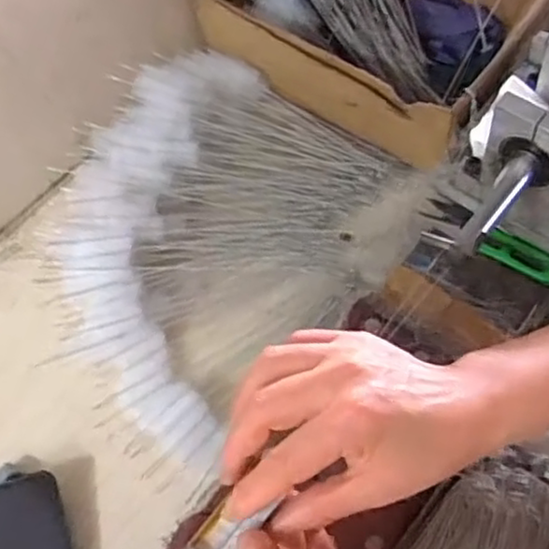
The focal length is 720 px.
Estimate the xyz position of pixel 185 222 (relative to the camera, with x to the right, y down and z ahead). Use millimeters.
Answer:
(-71, -43, 591)

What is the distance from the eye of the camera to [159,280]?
577 mm

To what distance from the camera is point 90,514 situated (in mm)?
526

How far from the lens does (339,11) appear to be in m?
0.644

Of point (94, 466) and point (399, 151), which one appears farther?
point (399, 151)

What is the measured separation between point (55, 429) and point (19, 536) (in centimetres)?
8.2

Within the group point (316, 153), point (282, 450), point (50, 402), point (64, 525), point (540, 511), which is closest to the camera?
point (282, 450)

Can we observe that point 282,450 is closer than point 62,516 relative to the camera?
Yes

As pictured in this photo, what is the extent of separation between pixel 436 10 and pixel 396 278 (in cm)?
28.8

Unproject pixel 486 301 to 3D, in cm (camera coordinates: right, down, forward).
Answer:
(15.6, 2.0, 51.3)

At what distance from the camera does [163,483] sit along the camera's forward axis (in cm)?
51.5

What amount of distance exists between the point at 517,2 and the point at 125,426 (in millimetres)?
503

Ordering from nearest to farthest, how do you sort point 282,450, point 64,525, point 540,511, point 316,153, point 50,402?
point 282,450 → point 540,511 → point 64,525 → point 50,402 → point 316,153

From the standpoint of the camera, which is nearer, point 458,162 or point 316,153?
point 458,162

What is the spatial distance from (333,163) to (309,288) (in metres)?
0.119

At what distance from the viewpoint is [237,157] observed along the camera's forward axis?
0.626 m

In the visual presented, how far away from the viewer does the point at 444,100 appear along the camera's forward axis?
0.618m

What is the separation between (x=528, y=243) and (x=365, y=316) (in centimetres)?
13.8

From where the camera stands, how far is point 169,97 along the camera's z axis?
62.7cm

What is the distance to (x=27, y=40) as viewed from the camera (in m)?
0.565

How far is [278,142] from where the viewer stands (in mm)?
638

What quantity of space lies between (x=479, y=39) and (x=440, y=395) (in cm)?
38.5

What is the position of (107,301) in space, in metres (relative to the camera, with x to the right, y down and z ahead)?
(-0.124, 0.020, 0.550)
